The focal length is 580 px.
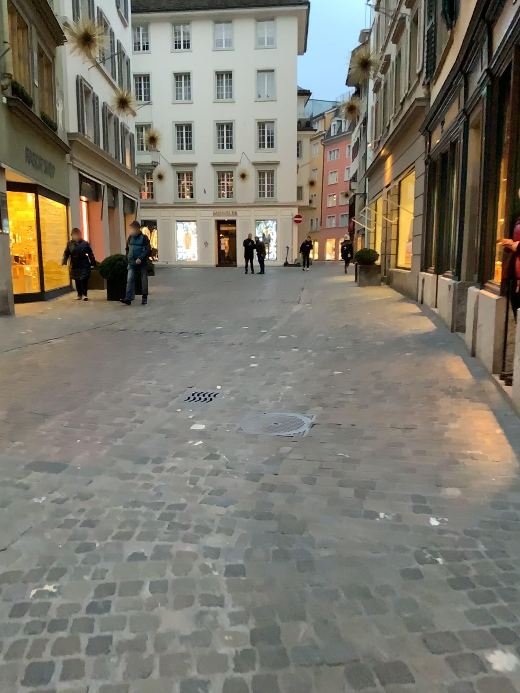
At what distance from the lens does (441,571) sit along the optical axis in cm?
215

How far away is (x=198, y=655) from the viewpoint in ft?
5.78

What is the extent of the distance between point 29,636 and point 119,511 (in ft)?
2.80

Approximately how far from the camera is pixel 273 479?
3039mm

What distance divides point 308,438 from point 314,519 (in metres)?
1.07

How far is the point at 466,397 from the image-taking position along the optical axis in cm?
443

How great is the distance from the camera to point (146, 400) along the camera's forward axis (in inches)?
178

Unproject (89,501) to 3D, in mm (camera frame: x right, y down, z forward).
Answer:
(-835, 798, 2832)

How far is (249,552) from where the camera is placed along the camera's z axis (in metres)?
2.33

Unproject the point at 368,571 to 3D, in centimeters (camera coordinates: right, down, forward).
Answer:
(41, 88, 217)

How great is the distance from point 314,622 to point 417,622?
334 millimetres

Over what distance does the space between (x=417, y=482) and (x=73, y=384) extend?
3.17 m

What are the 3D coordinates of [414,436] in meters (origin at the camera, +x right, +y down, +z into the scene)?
(0.98, 0.61, 3.63)

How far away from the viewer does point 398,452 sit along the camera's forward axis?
3367 mm

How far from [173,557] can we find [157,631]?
1.41 feet

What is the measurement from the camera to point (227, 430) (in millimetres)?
3830

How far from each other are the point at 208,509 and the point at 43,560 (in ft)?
2.47

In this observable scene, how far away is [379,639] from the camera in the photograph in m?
1.81
